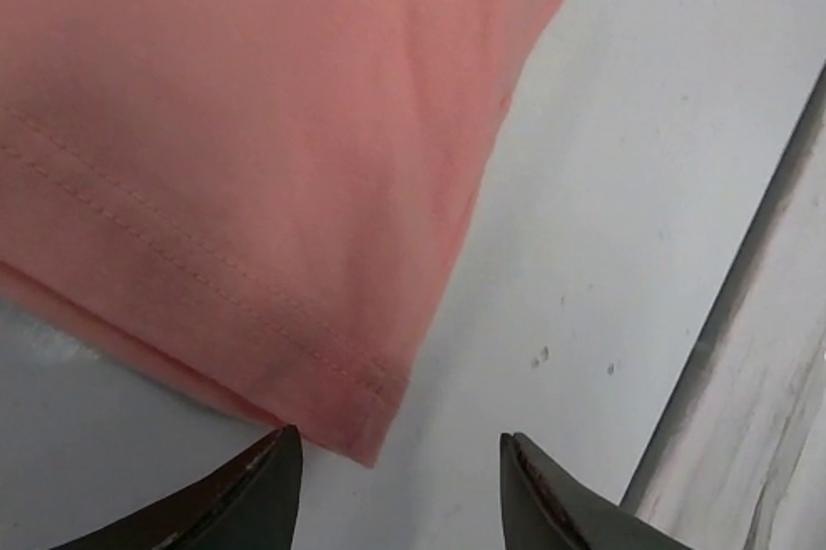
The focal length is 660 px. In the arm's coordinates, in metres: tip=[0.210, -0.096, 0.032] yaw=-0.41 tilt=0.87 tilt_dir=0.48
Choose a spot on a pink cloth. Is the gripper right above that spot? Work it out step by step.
Pink cloth: pixel (213, 162)
Going straight down, the gripper lands at: (343, 416)
Gap right in the picture ≈ -0.029 m
Gap up in the picture ≈ 0.062 m
Picture right, in the arm's axes = (cos(yaw), sin(yaw)) = (cos(-0.41), sin(-0.41)) = (0.917, -0.399)
Picture up, in the arm's axes = (-sin(yaw), cos(yaw)) = (0.399, 0.917)
Move = gap right · picture right + gap up · picture up = -0.029 · (0.917, -0.399) + 0.062 · (0.399, 0.917) = (-0.002, 0.068) m
New position = tip + move = (0.210, -0.096) + (-0.002, 0.068) = (0.208, -0.028) m
Length of the move = √((-0.002)² + 0.068²) = 0.068 m
Lined up (within 0.02 m)? 0.068 ≥ 0.02, so no
